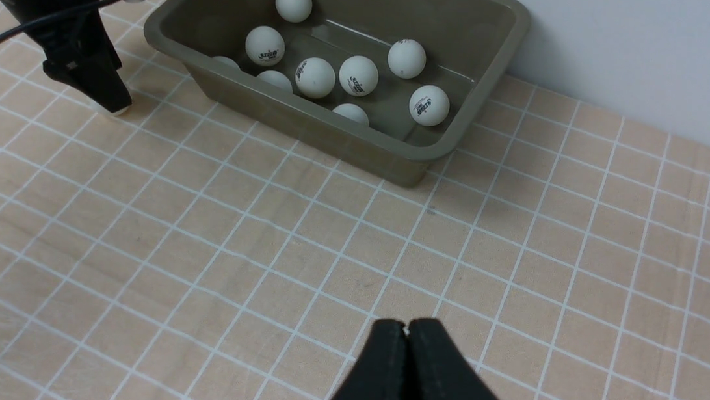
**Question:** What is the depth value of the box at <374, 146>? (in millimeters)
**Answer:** 468

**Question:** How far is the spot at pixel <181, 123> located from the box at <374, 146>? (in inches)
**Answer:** 9.0

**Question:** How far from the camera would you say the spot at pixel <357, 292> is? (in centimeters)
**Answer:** 49.3

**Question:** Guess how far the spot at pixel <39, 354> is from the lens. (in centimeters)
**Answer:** 46.5

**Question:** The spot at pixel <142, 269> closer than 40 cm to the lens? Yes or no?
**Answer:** no

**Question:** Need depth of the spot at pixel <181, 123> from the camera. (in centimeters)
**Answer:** 59.5

